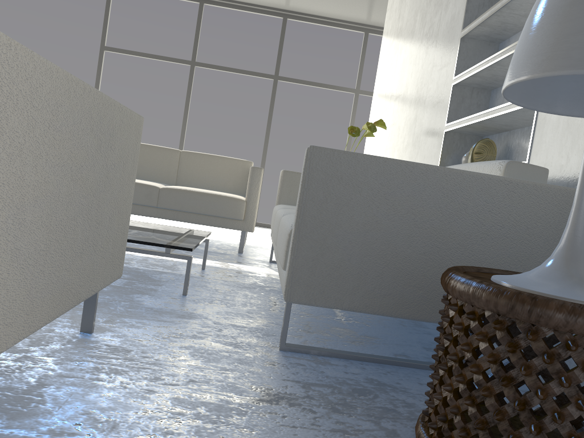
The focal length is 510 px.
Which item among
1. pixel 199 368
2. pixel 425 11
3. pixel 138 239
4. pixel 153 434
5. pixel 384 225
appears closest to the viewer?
pixel 153 434

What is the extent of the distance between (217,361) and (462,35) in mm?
2218

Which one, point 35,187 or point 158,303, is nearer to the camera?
point 35,187

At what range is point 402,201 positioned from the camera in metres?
1.40

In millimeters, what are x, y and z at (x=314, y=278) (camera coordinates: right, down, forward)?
(62, 163, 1397)

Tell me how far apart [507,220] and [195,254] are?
2017 millimetres

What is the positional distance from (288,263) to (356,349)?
15.7 inches

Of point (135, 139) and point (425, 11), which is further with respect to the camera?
point (425, 11)

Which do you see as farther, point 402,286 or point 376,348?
point 376,348

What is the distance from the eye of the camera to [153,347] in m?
1.32

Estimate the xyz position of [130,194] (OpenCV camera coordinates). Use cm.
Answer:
(-42, -6, 132)

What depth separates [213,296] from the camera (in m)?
2.00

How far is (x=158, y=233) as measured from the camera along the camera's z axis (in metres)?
2.20

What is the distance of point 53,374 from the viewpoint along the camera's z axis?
106 cm

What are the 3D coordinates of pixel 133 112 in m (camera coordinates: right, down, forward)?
(-0.39, -0.26, 1.23)

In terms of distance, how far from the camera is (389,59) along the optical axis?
14.4 ft

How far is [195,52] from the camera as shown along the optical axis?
5.77 m

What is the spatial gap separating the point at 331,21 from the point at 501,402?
5.39 metres

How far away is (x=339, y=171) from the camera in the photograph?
4.54 ft

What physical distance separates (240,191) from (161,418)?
308cm

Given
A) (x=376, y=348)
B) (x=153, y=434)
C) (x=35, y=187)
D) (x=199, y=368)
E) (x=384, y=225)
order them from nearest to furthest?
(x=35, y=187) → (x=153, y=434) → (x=199, y=368) → (x=384, y=225) → (x=376, y=348)

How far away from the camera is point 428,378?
4.63 ft

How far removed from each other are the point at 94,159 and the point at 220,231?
374cm
